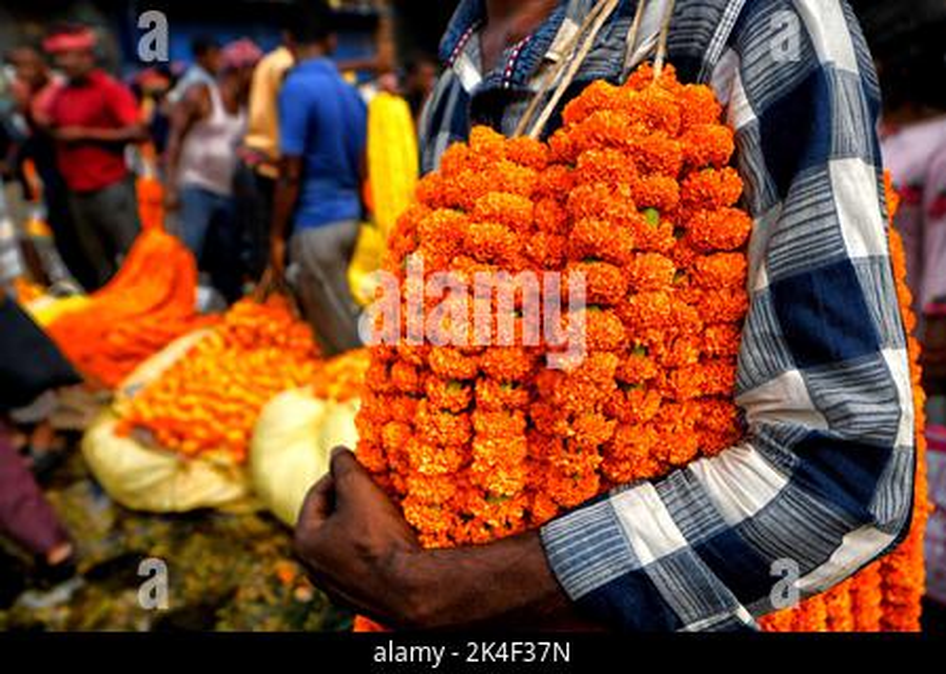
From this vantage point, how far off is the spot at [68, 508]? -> about 3.38 metres
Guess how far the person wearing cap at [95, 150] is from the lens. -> about 4.79 metres
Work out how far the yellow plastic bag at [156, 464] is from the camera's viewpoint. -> about 3.20 metres
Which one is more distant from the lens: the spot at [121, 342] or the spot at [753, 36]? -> the spot at [121, 342]
